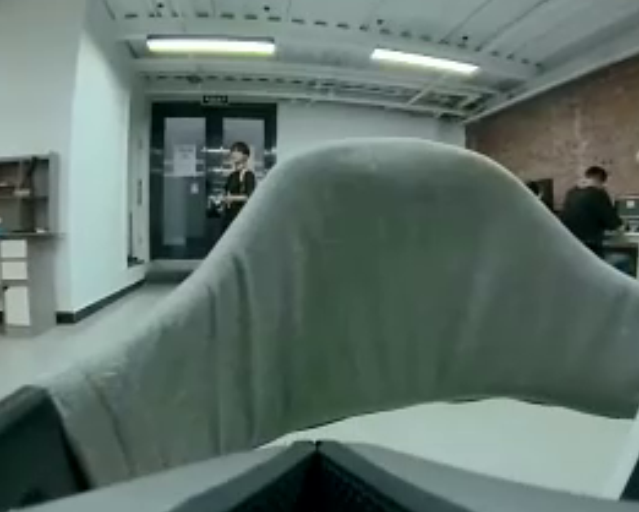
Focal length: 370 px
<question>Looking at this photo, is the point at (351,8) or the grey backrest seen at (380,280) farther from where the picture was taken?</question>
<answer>the point at (351,8)</answer>
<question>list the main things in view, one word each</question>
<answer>backrest, people, doors, lights, shelves, desk, wall, ceiling, floor</answer>
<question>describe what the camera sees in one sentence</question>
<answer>A large grey fabric-covered shape that looks like a chair back fills the foreground of a bright room, with one person standing near dark-framed glass doors and another at a desk by a brick wall on the right.</answer>
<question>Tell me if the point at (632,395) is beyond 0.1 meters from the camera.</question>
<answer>yes</answer>
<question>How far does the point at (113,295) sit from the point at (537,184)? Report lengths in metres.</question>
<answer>4.59 meters</answer>
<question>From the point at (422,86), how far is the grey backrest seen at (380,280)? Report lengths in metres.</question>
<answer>4.70 meters</answer>
